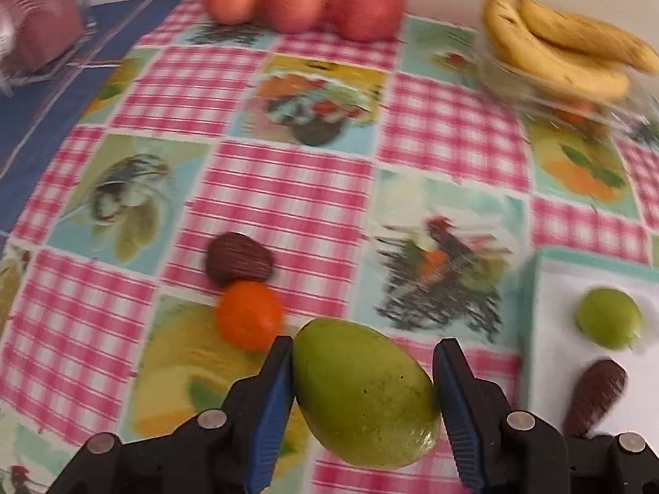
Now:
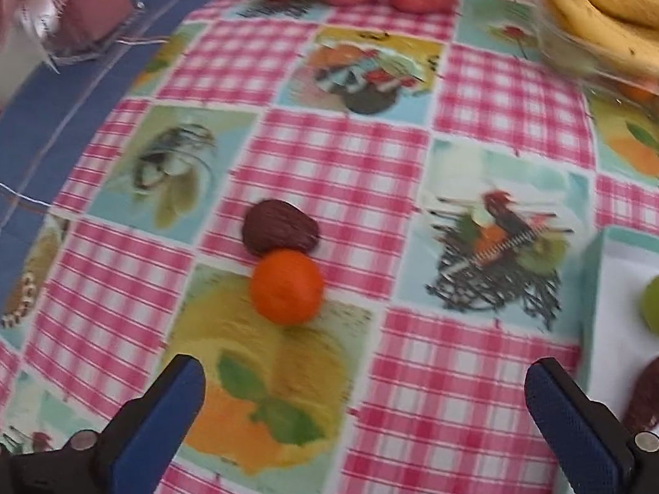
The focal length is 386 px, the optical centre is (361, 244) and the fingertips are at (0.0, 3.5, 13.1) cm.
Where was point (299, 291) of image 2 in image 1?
[262, 319]
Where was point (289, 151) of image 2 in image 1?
[242, 182]
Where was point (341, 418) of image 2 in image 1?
[307, 433]
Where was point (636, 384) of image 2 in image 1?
[576, 387]
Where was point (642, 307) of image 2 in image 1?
[578, 317]
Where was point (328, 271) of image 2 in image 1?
[285, 298]
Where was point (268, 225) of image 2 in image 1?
[229, 258]
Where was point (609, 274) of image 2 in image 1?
[546, 290]
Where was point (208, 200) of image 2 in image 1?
[167, 232]
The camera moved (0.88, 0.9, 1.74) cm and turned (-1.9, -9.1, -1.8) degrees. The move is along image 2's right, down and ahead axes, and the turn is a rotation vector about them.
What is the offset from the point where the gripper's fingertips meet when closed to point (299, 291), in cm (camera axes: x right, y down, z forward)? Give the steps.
In image 1: (262, 319)
Lens distortion: too large to triangulate
Depth ≈ 18.6 cm
Right of the camera = (x − centre x) × depth / focal length = (299 − 361) × 18.6 / 386 = -3.0 cm
Down from the camera = (y − centre y) × depth / focal length = (291 − 244) × 18.6 / 386 = 2.3 cm
Offset = (right, down, depth) − fingertips = (-3.0, 2.3, 18.6) − (0.0, 3.5, 13.1) = (-3.0, -1.2, 5.5) cm
Between the fingers? no
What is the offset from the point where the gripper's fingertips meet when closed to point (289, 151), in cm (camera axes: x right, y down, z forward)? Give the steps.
In image 1: (242, 182)
Lens distortion: too large to triangulate
Depth ≈ 26.0 cm
Right of the camera ≈ -5.0 cm
Down from the camera ≈ -6.5 cm
Offset = (right, down, depth) − fingertips = (-5.0, -6.5, 26.0) − (0.0, 3.5, 13.1) = (-5.0, -10.0, 12.9) cm
Between the fingers? no
